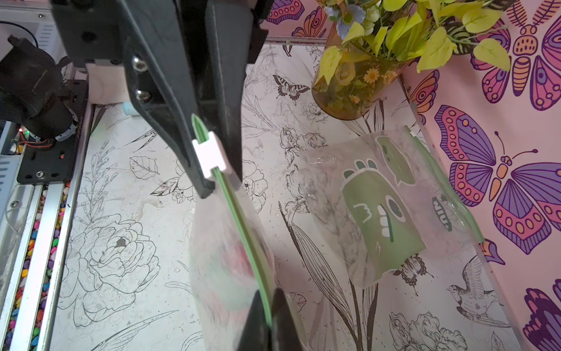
The z-distance from the camera to the point at (401, 334) is 16 inches.
When the point at (54, 331) and the point at (78, 98) are compared by distance to the camera, the closer is the point at (54, 331).
From the viewpoint, the point at (128, 206) is farther than the point at (95, 56) by approximately 10 inches.
Looking through the camera, the point at (158, 190) is about 16 inches away.
The photo places the point at (72, 303) at a depth of 12 inches.
As the crow flies, the point at (95, 56) to the point at (401, 334) is 20 inches.
The real-world distance between the point at (158, 190) and the point at (78, 98) is approximately 9 inches.
